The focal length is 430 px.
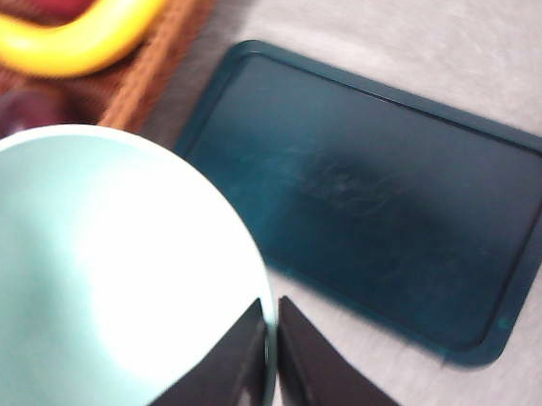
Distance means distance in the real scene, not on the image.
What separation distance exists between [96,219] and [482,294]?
235mm

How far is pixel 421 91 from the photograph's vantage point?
319 mm

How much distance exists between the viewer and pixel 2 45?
0.334 meters

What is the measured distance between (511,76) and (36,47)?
13.92 inches

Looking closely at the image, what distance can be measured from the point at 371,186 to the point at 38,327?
22.2 cm

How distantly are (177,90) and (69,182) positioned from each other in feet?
0.775

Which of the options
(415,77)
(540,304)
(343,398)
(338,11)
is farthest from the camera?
(338,11)

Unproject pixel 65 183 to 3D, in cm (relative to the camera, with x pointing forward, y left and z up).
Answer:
(14.5, 6.9, 0.7)

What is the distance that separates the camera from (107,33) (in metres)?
0.326

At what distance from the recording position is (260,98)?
342mm

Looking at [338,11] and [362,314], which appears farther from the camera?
[338,11]

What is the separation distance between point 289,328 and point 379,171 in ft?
0.741

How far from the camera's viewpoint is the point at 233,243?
0.149 m

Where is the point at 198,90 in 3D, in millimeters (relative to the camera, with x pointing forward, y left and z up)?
(359, 61, 94)

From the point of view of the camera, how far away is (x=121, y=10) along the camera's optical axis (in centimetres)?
31.8

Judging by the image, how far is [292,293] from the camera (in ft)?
0.989

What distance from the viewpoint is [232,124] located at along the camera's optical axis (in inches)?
13.44

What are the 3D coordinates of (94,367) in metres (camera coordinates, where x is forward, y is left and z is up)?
(0.164, 0.067, -0.063)

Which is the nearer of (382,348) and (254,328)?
(254,328)

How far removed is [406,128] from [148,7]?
8.13 inches

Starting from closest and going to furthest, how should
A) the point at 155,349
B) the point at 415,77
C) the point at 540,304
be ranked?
the point at 155,349 → the point at 540,304 → the point at 415,77

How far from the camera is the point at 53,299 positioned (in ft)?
0.543

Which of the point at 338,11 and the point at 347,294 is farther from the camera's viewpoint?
the point at 338,11
